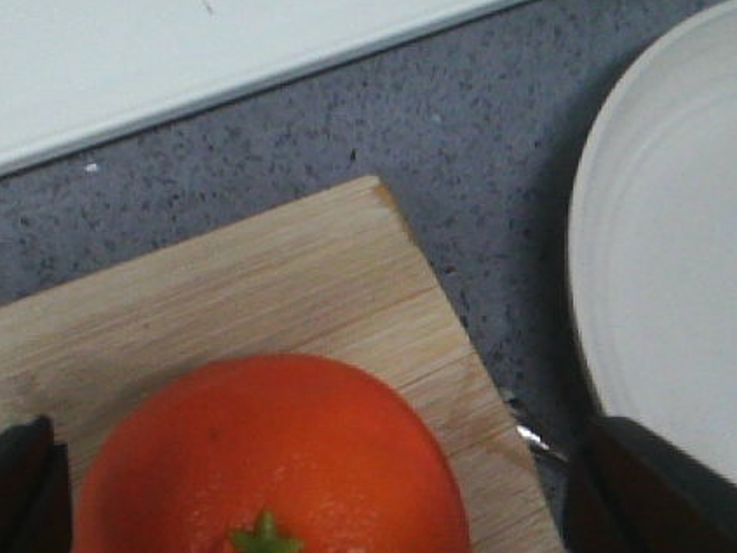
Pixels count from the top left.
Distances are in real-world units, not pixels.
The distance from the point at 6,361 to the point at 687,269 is 0.181 m.
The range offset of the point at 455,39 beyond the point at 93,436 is 0.079 m.
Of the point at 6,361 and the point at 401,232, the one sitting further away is the point at 401,232.
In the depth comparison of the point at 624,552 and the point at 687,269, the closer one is the point at 624,552.
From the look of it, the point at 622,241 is 0.241 m from the camera.
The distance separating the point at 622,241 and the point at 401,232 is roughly 0.068 m.
